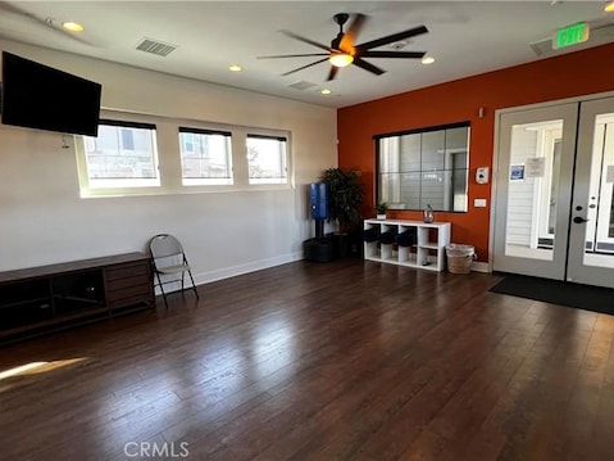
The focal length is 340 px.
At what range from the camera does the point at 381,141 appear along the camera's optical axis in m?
6.53

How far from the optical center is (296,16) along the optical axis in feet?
10.2

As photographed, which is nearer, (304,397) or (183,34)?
(304,397)

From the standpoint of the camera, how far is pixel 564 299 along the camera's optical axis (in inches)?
159

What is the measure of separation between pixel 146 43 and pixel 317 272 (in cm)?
380

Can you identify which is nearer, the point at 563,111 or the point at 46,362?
the point at 46,362

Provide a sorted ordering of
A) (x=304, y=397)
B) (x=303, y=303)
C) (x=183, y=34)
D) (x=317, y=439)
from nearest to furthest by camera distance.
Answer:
(x=317, y=439), (x=304, y=397), (x=183, y=34), (x=303, y=303)

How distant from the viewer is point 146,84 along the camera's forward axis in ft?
14.4

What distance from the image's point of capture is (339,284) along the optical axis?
16.0ft

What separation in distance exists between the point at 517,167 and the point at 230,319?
4.40 meters

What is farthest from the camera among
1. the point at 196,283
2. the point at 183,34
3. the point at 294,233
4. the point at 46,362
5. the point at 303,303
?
the point at 294,233

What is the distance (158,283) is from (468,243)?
471 cm

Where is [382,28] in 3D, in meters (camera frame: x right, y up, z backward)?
(0.76, 2.02, -3.46)

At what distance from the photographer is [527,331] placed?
323cm

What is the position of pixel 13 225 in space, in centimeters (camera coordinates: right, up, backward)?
(-311, 5, -355)

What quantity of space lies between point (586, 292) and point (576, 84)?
2.58 m

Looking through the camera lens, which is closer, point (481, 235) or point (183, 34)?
point (183, 34)

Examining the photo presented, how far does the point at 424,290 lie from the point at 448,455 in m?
2.83

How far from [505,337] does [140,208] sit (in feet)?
14.4

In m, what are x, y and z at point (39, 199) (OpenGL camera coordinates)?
(-2.95, 0.34, -3.70)

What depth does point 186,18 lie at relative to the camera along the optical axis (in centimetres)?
310

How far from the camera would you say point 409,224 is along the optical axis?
5749 mm

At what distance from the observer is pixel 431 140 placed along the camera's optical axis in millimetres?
5867
